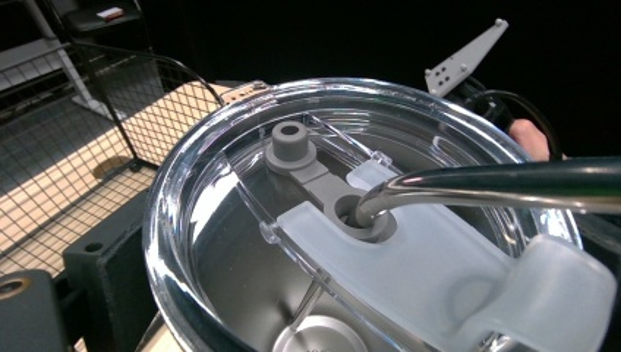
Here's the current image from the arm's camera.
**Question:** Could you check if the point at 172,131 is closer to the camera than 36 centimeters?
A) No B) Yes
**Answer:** A

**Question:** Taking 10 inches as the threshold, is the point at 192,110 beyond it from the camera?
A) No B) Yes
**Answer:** B

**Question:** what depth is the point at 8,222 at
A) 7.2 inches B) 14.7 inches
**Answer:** B

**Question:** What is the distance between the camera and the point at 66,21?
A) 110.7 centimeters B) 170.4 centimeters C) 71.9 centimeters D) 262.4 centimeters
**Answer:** B

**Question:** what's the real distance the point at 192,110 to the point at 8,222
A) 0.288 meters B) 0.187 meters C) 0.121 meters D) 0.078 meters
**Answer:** A

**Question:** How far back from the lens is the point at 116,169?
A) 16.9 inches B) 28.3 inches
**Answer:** A

